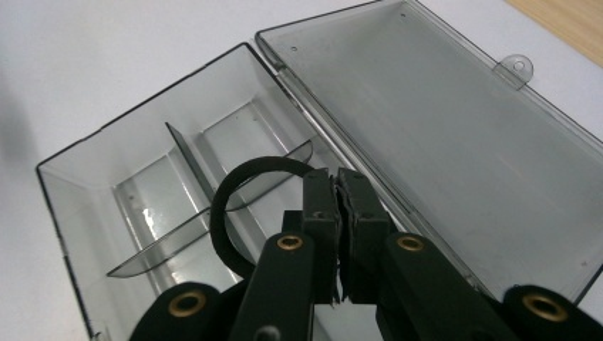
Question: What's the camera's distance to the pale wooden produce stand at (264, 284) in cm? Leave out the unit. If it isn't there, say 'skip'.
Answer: skip

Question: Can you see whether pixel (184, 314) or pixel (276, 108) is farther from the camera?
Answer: pixel (276, 108)

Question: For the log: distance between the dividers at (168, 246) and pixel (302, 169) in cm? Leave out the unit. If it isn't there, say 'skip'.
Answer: 8.4

